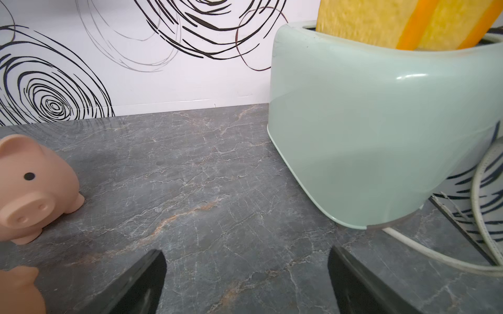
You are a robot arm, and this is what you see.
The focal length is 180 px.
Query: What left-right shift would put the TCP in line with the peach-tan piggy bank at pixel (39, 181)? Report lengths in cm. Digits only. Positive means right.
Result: -22.9
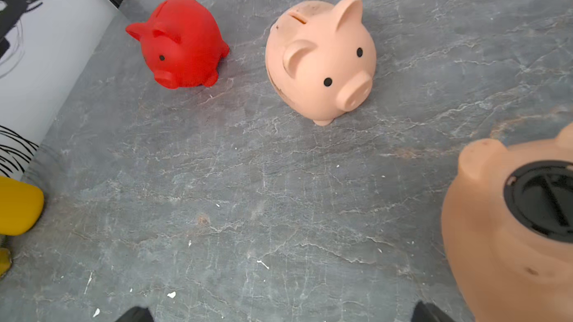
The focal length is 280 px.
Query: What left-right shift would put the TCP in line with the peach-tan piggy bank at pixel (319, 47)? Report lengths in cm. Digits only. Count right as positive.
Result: 2.5
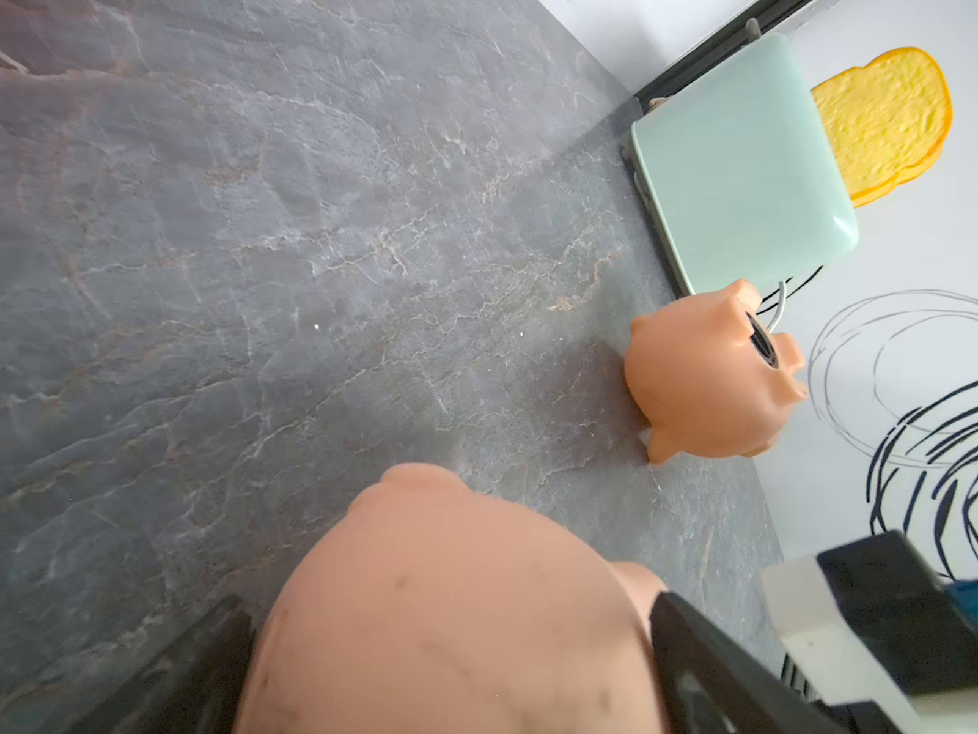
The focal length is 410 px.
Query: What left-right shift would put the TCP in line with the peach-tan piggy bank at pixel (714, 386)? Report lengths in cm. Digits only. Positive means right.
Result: 17.9
